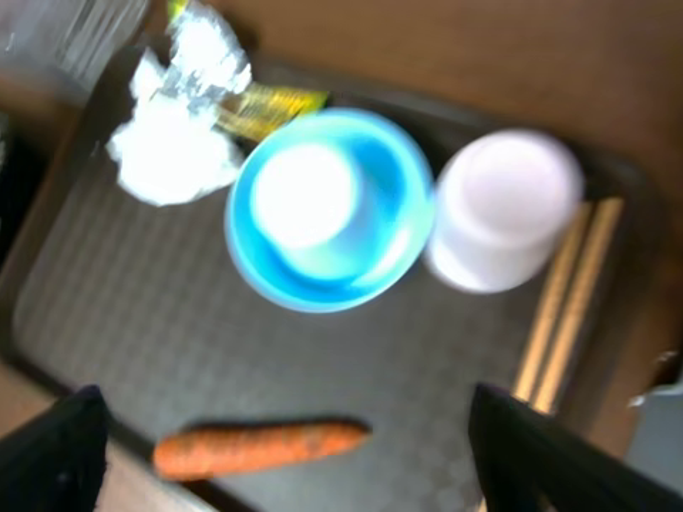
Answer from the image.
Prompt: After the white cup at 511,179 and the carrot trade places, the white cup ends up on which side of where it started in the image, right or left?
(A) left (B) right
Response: A

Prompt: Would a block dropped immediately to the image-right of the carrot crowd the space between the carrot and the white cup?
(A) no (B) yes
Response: B

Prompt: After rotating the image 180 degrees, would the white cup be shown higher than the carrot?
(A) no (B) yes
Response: A

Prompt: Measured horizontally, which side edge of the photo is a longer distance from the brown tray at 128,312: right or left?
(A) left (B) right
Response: B

